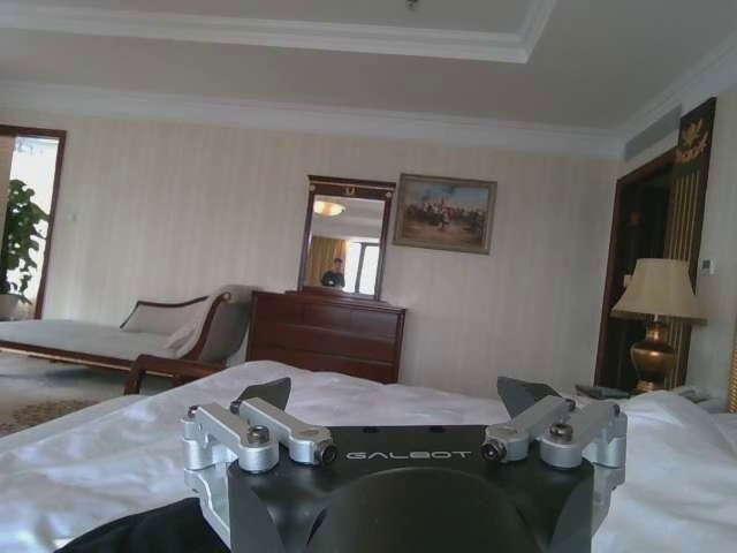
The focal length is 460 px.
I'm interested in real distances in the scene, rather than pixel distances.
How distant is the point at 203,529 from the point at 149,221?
3865 mm

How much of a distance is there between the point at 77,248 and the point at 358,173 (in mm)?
2545

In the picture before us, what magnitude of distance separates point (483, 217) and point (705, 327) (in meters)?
1.76

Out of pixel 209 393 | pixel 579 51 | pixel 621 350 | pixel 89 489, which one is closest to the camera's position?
pixel 89 489

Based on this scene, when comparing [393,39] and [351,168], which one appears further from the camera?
[351,168]

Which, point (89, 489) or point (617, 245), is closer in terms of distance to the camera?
point (89, 489)

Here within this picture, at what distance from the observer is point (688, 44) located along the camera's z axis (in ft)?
7.86

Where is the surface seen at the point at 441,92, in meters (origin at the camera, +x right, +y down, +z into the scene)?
(0.522, -1.377, 3.280)

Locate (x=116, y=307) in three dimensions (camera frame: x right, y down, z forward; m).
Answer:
(-2.185, 0.210, 3.910)

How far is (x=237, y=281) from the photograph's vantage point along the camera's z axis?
3832 millimetres

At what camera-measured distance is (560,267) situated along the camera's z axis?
3.59m

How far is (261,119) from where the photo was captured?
385.5 cm

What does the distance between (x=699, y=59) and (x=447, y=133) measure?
169.8 centimetres

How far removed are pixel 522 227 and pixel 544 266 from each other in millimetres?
356

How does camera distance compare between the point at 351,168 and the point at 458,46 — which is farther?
the point at 351,168

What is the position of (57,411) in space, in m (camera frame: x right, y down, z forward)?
(-1.868, 0.772, 2.696)

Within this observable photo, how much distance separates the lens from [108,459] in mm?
782

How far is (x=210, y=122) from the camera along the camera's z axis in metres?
3.90

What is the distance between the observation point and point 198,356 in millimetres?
3118

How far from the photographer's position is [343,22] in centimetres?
274.9

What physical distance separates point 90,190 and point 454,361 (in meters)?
3.46

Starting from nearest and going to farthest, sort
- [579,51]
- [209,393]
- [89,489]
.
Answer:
[89,489] < [209,393] < [579,51]

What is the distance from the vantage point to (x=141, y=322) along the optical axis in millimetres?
3764
